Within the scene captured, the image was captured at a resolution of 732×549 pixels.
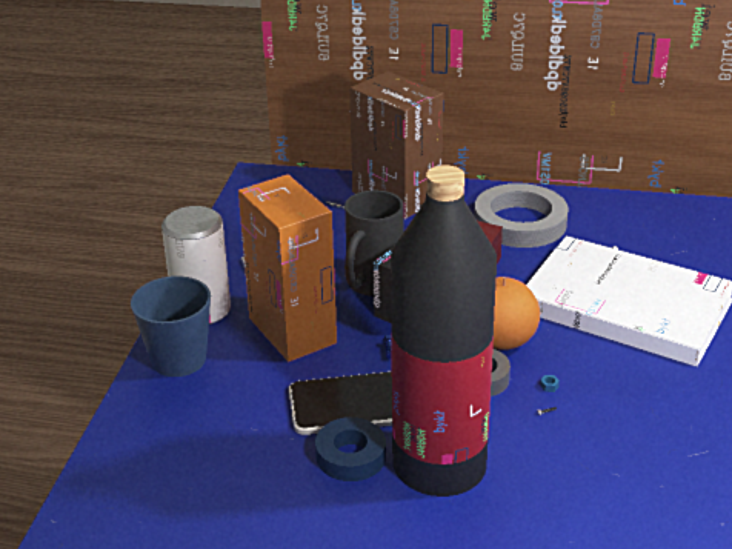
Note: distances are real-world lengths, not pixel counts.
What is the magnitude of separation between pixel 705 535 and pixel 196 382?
20.15 inches

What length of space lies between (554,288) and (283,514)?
1.388 ft

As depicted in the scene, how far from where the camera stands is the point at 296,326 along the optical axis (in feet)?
3.875

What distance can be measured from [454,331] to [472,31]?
0.791m

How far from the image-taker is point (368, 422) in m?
1.095

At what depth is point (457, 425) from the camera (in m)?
0.994

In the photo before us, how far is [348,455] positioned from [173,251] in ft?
1.006

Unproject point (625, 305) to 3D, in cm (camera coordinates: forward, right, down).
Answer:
(123.8, 27.9, 3.3)

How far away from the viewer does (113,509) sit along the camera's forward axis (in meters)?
1.029

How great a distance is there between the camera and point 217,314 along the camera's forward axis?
4.104 feet

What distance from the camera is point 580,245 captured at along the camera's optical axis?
133.6 cm

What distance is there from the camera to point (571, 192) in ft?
4.855

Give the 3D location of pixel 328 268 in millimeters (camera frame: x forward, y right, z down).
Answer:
(1166, -39, -6)

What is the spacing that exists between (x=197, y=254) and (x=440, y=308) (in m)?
0.369

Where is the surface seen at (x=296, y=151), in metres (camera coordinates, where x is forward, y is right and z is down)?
(1.780, -0.111, -0.196)

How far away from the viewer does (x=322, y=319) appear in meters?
1.196

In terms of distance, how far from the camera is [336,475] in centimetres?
105.7
